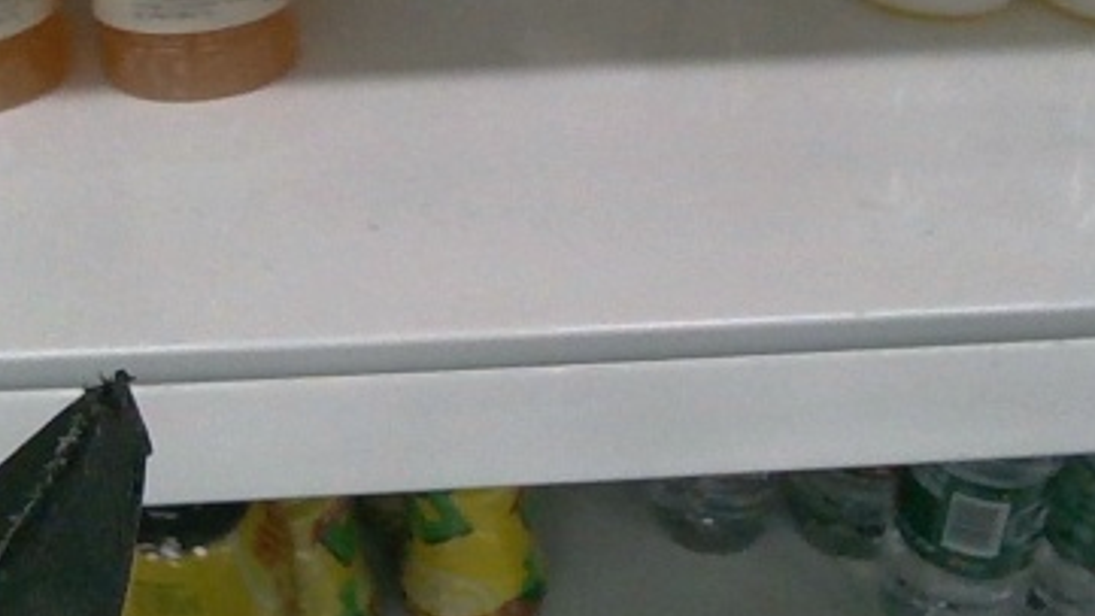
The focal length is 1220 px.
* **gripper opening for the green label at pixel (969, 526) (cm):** 6
